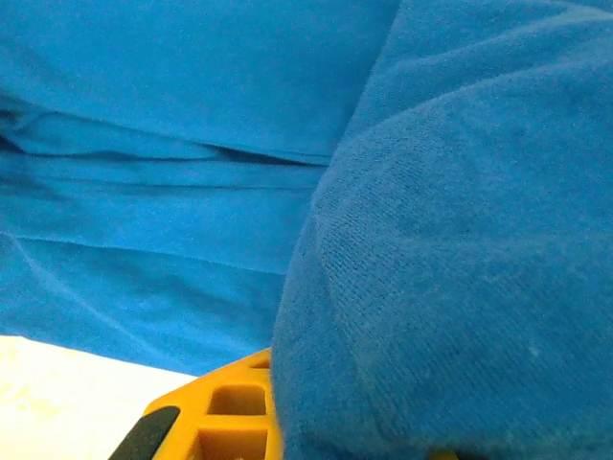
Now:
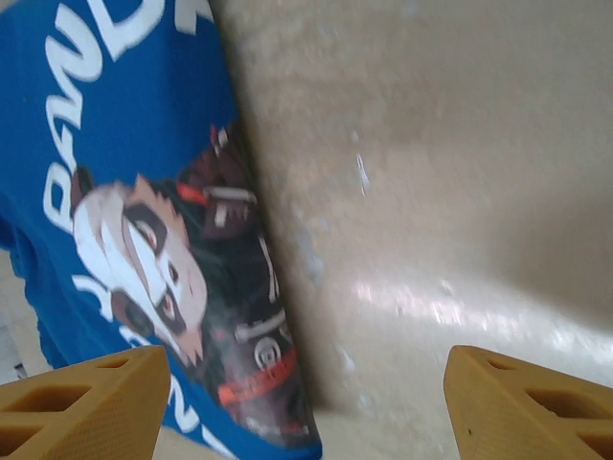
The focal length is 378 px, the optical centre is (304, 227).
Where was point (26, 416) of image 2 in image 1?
on the gripper
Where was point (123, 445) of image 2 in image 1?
on the gripper
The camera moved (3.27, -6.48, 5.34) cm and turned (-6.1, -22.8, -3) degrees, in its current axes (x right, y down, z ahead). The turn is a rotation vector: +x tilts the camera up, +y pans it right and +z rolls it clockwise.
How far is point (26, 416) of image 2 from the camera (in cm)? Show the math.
Match in image 1: it moves with the camera, so can't triangulate
Estimated depth: about 6.1 cm
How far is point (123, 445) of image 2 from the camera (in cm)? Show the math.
Match in image 1: it moves with the camera, so can't triangulate
Estimated depth: about 7.3 cm
